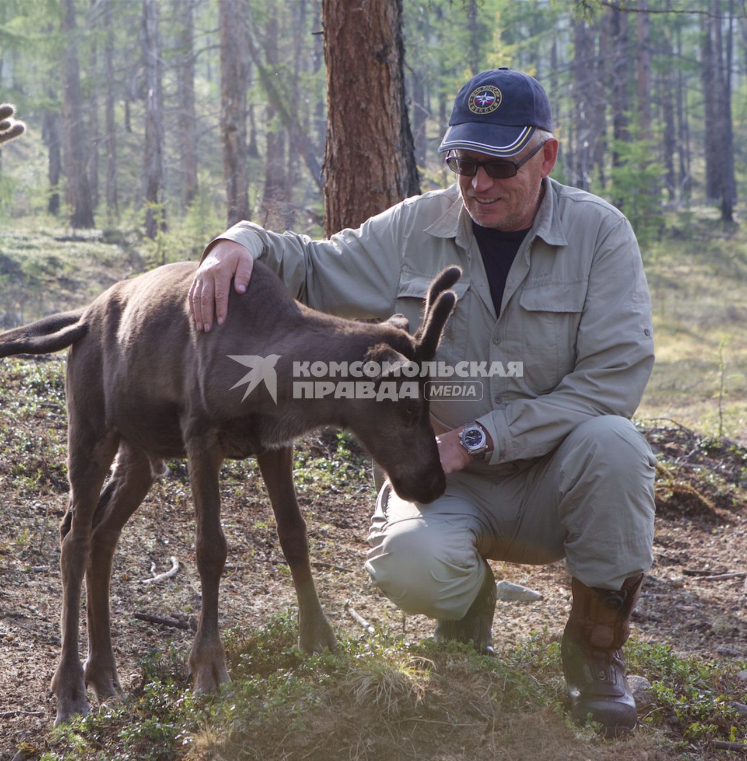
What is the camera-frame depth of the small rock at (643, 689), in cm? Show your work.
Opposite edges: (633, 674), (644, 709)
Physical size across the view ~ 16.2 cm
Apparent size = sqrt((644 - 633)**2 + (709 - 674)**2) = 37 px
Focal length ~ 840 px
Depth = focal length * physical size / apparent size = 840 * 16.2 / 37 = 367.8 cm
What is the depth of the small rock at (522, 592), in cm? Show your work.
Opposite edges: (496, 590), (542, 595)
Physical size across the view ~ 27.2 cm
Apparent size = sqrt((542 - 496)**2 + (595 - 590)**2) = 46 px
Depth = focal length * physical size / apparent size = 840 * 27.2 / 46 = 496.7 cm
